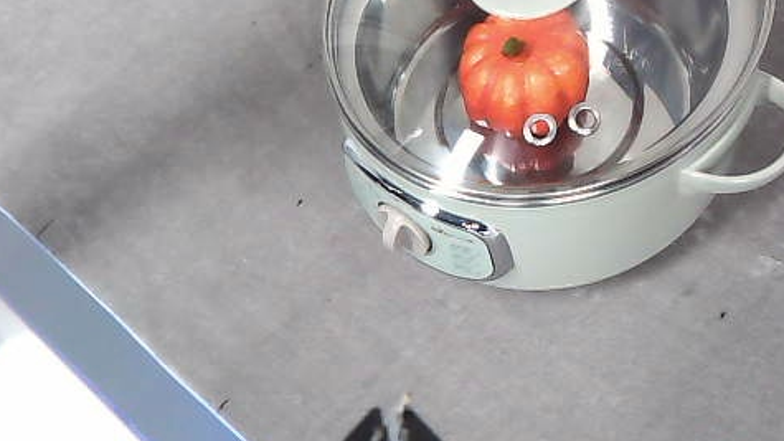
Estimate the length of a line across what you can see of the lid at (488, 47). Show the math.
Real span ≈ 23.3 cm
Opposite edges: (325, 47), (763, 47)
Span in the image = 763 - 325 = 438 px
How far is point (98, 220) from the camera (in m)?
0.588
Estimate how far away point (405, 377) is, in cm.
49.3
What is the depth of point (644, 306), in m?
0.477
